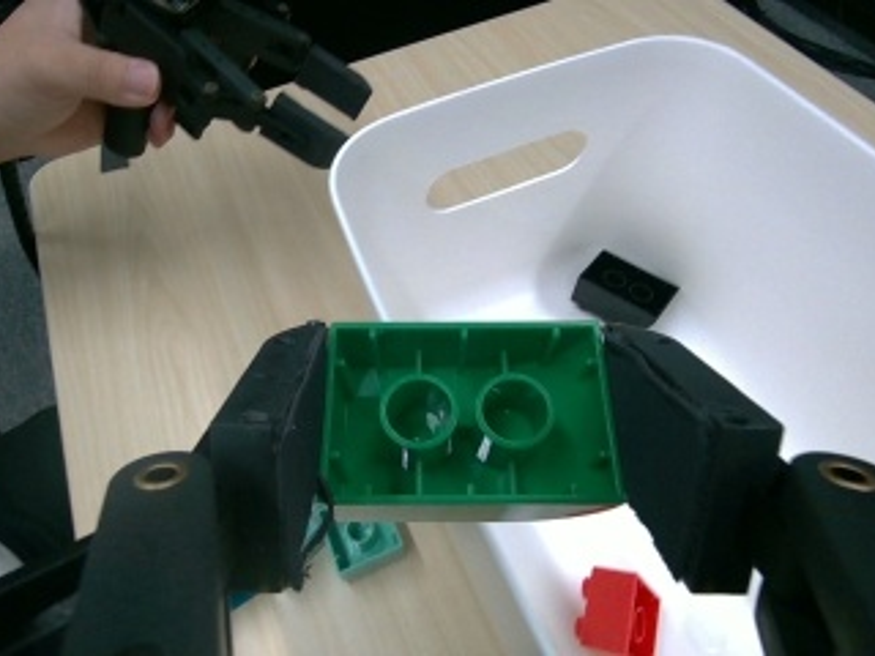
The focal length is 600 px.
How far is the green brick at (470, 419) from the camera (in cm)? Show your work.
Real size ≈ 3.1 cm
Edge pixels: (470, 325), (472, 519)
Size in the image = √((472 - 470)² + (519 - 325)²) = 194 px
Distance from the camera = focal length × real size / size in the image = 600 × 3.1 / 194 = 9.6 cm
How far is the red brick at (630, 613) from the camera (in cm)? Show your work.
Real size ≈ 3.1 cm
Edge pixels: (583, 607), (658, 618)
Size in the image = √((658 - 583)² + (618 - 607)²) = 76 px
Distance from the camera = focal length × real size / size in the image = 600 × 3.1 / 76 = 24.5 cm
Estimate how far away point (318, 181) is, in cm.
42.5
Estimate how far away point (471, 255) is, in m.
0.314
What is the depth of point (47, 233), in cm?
41.4
